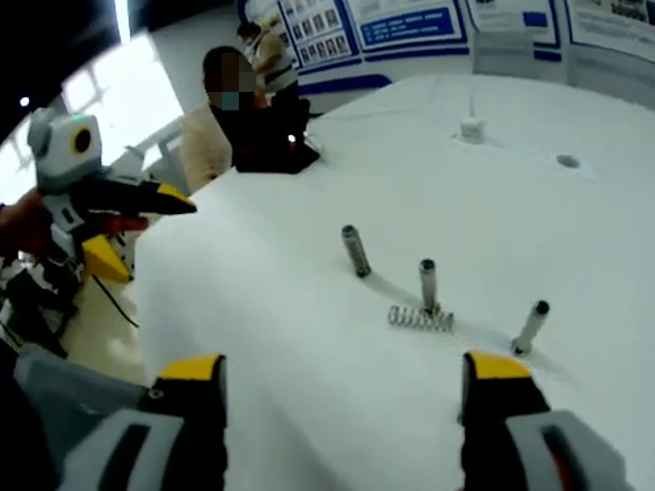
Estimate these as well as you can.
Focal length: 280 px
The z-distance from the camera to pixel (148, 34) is 252.2 centimeters.
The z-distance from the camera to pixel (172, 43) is 282.4 centimeters.
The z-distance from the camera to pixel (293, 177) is 49.9 centimeters.
